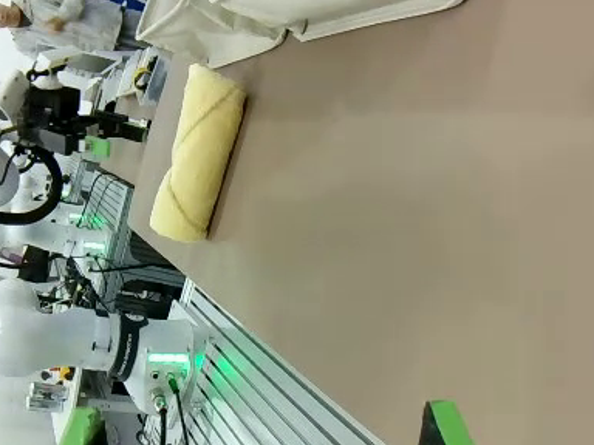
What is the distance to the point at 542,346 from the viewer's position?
28.0cm

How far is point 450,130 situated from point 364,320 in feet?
0.508

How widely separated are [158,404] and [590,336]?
35.74 inches

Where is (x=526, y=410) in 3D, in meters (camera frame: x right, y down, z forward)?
(0.127, 0.100, 0.277)

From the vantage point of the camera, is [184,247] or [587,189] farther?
[184,247]

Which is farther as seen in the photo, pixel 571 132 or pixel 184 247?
pixel 184 247

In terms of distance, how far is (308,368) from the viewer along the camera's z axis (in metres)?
0.461

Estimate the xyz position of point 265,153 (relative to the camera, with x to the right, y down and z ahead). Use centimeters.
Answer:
(-3.6, -7.9, 64.1)

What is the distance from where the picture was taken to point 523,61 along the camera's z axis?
0.339m

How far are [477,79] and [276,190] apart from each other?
27.3 cm

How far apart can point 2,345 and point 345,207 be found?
65.5 centimetres

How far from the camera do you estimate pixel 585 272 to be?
10.59 inches

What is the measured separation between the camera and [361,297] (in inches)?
16.81

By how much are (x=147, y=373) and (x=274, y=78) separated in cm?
61.0

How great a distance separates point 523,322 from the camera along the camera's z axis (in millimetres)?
295

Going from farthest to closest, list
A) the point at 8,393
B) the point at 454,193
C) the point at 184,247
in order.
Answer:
the point at 8,393 → the point at 184,247 → the point at 454,193

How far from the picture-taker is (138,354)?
0.995 m

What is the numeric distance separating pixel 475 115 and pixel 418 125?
2.26 inches

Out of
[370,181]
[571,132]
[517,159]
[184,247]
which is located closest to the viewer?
[571,132]

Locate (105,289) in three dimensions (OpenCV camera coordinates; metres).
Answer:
(-0.734, 0.251, 2.060)

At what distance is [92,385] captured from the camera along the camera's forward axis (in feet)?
6.877

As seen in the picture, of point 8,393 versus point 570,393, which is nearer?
point 570,393

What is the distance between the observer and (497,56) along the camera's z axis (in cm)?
36.1
